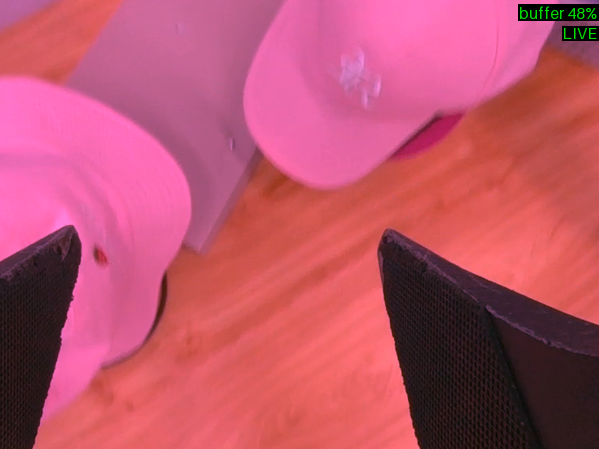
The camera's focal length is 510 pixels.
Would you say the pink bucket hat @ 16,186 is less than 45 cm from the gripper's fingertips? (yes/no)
yes
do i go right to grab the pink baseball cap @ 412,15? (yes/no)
yes
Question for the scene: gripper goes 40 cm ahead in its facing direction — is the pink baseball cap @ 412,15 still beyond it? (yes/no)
no
